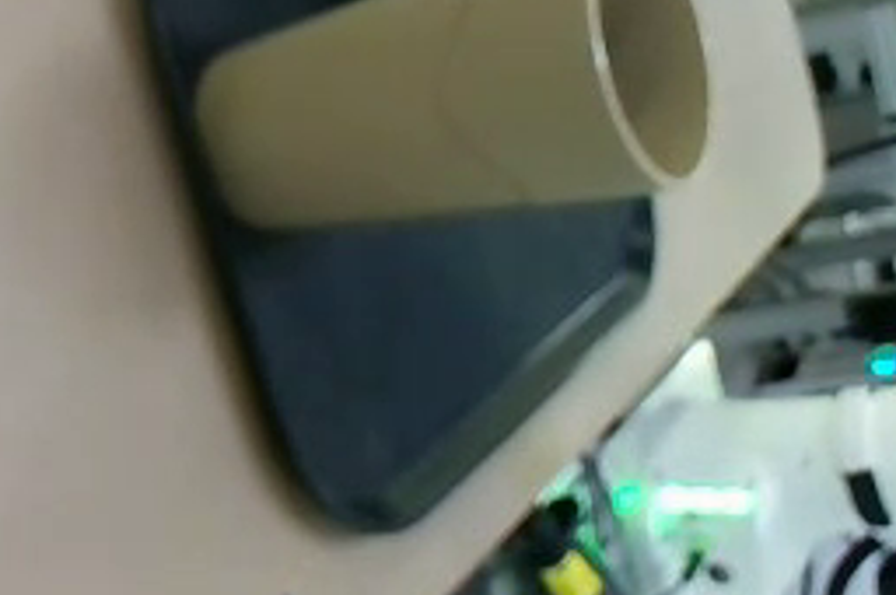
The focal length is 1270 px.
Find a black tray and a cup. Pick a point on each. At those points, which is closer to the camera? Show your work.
Black tray: pixel (404, 341), depth: about 50.6 cm
Cup: pixel (537, 71), depth: about 34.5 cm
Depths: 34.5 < 50.6
Closer: cup
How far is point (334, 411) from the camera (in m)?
0.46
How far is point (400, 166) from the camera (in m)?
0.38
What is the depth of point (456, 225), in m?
0.56
